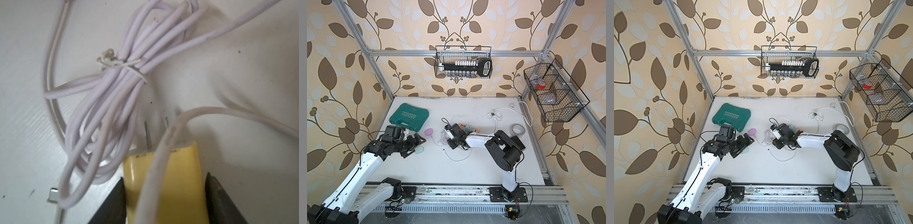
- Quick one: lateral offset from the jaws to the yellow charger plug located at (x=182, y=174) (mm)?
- 8 millimetres right.
